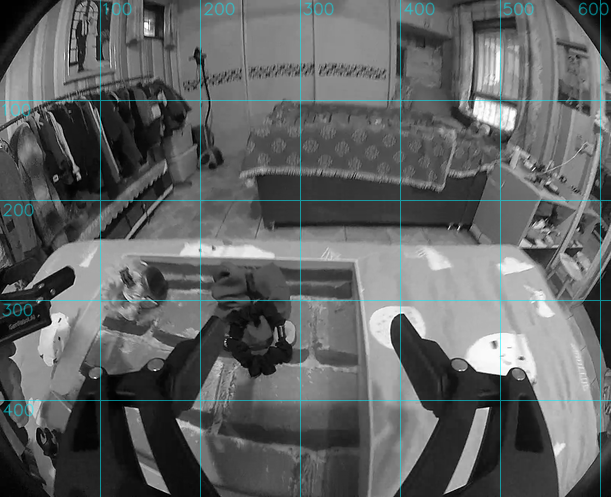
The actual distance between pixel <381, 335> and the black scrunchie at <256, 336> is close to 12.2cm.
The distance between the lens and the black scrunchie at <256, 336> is 19.7cm.
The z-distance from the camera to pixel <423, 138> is 118.3cm.
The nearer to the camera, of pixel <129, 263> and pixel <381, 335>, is pixel <381, 335>.
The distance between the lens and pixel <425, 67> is 226.7cm.
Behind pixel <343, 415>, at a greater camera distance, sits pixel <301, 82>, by 240.0cm.
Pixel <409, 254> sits 30.9cm from the camera.
